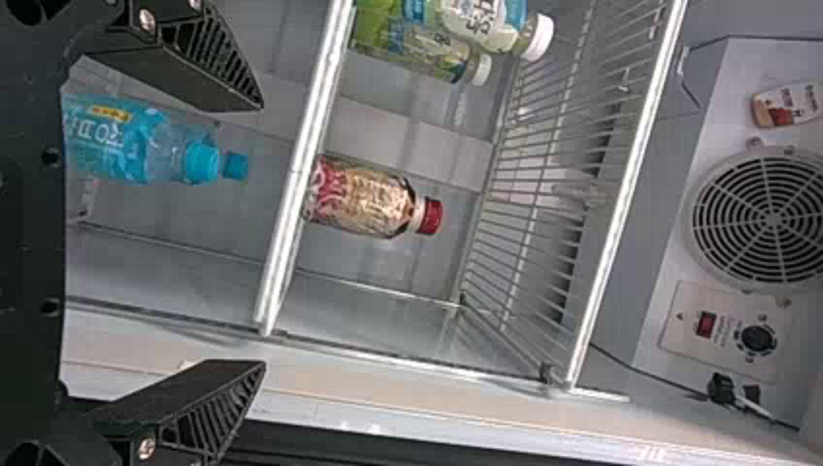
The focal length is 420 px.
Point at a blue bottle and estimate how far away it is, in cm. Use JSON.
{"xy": [129, 146], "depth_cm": 32.2}
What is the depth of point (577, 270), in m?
0.740
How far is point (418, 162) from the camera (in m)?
0.678
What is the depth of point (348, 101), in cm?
64.2
